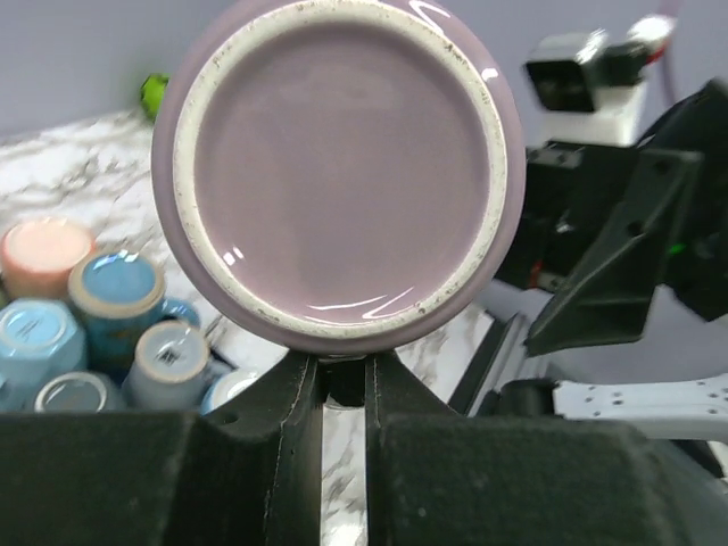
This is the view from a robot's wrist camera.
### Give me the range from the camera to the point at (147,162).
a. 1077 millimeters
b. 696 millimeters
b. 696 millimeters

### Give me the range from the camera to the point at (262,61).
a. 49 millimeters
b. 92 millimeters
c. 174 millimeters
b. 92 millimeters

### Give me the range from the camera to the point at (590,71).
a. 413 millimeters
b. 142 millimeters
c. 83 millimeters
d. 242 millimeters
d. 242 millimeters

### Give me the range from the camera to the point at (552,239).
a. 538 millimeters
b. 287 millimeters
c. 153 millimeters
b. 287 millimeters

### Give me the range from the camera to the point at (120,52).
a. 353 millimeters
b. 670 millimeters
b. 670 millimeters

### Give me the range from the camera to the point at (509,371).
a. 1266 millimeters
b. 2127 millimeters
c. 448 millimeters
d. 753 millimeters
d. 753 millimeters

